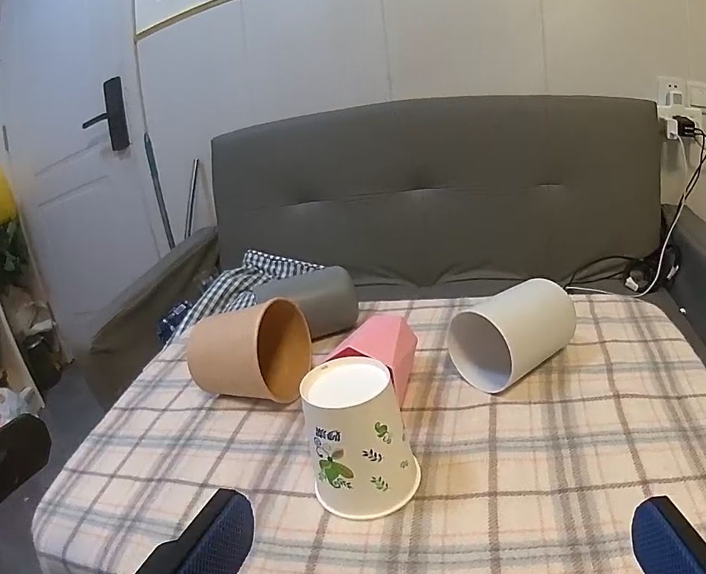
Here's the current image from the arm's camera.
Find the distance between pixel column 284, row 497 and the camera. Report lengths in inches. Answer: approx. 11.0 inches
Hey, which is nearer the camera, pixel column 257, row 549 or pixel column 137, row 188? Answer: pixel column 257, row 549
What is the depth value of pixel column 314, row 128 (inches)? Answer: approx. 43.3 inches
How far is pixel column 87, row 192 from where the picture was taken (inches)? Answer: approx. 58.2 inches
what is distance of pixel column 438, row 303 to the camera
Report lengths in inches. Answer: approx. 20.3 inches
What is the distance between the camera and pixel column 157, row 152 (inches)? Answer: approx. 52.7 inches
